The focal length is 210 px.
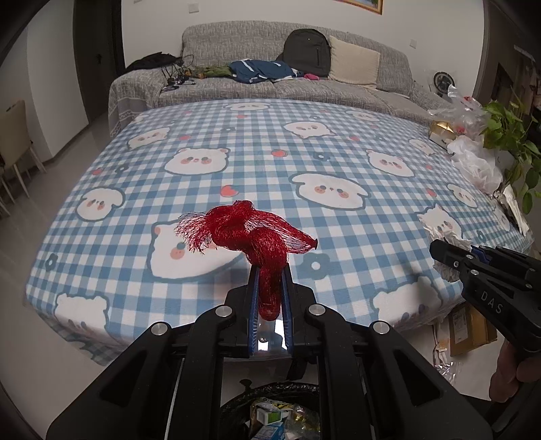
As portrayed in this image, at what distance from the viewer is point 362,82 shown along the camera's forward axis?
1178 mm

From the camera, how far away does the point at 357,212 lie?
0.799 feet

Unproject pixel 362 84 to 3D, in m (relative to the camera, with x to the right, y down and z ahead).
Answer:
(0.702, -1.028, 1.185)

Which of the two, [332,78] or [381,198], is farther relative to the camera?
[332,78]

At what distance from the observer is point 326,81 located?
1106 mm

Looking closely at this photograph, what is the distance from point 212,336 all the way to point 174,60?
160.9 cm

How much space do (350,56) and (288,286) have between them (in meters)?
1.700

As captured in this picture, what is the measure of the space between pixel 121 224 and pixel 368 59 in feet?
5.859

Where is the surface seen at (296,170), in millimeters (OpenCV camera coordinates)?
(40, -74, 292)

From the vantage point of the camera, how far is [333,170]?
300 millimetres

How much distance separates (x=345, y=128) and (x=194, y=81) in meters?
1.010

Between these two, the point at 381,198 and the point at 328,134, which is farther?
the point at 328,134

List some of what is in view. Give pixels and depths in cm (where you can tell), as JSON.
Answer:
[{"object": "grey fabric-covered sofa", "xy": [338, 91], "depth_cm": 91.7}, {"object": "black-lined rubbish bin", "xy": [270, 416]}]

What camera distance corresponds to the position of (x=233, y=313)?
0.240ft

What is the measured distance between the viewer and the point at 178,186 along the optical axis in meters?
0.259

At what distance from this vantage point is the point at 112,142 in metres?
0.369

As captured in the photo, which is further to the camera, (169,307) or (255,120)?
(255,120)

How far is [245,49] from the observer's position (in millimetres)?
1101
